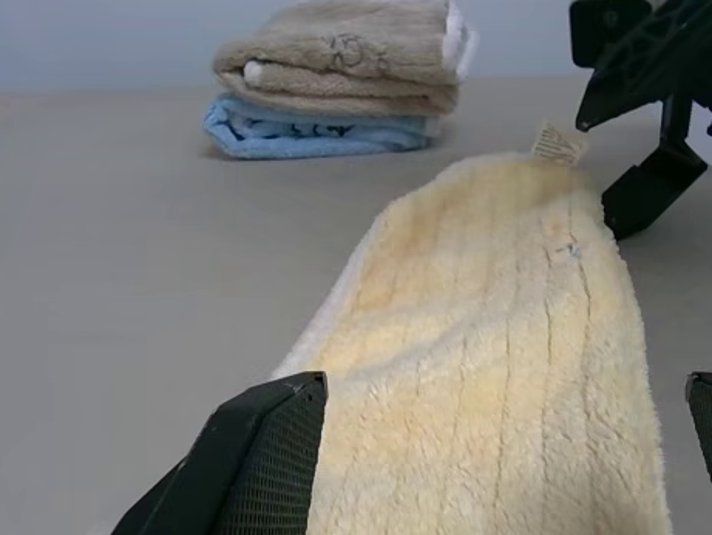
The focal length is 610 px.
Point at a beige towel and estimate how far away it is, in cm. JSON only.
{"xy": [339, 54], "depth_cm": 35.4}
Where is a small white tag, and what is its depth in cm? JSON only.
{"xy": [555, 146], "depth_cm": 34.7}
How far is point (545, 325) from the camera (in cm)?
18.8
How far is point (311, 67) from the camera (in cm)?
36.0
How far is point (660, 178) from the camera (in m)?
0.288
